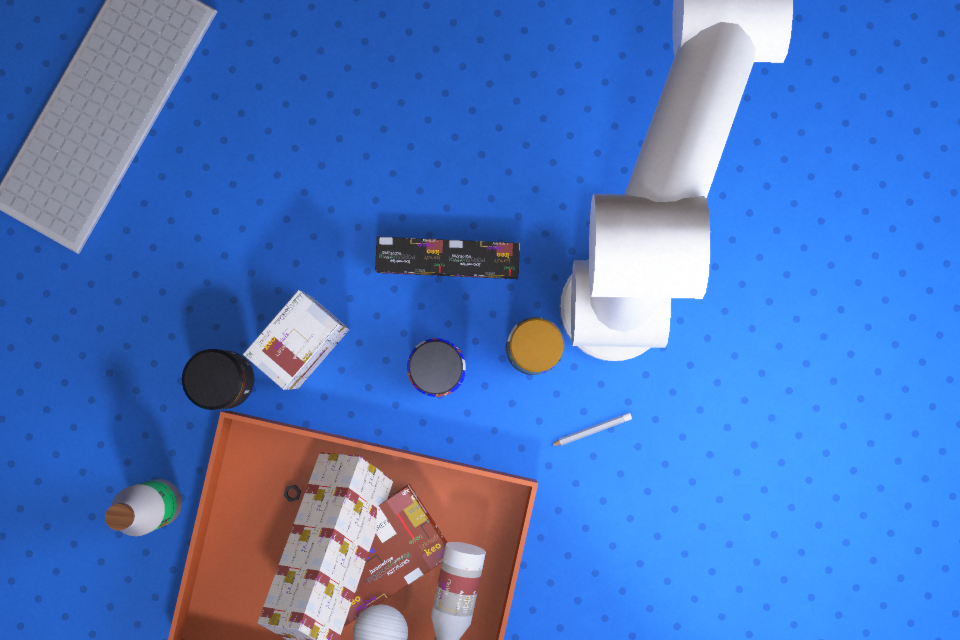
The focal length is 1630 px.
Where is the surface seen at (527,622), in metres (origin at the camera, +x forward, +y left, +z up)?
(2.065, -0.060, -0.384)

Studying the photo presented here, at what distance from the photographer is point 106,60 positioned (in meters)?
2.077

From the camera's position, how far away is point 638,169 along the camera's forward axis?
1659mm

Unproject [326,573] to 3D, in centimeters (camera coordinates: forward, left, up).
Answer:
(193.1, 18.2, -30.1)

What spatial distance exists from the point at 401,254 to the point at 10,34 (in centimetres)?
58.3

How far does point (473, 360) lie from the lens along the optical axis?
2078 mm

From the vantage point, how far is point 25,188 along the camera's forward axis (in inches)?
81.50

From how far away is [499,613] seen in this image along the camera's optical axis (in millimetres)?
2062

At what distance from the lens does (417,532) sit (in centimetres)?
200.4

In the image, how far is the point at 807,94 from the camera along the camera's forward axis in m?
2.092

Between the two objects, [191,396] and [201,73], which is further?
[201,73]

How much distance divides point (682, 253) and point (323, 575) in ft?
2.043

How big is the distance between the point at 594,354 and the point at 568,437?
11.2cm

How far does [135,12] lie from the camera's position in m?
2.079

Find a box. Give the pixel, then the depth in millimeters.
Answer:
(296, 341), 1920 millimeters

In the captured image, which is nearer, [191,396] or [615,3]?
[191,396]

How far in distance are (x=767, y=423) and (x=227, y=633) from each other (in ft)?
2.414

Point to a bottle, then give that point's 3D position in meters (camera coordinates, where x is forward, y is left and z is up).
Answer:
(144,507), at (1.901, 0.392, -0.219)
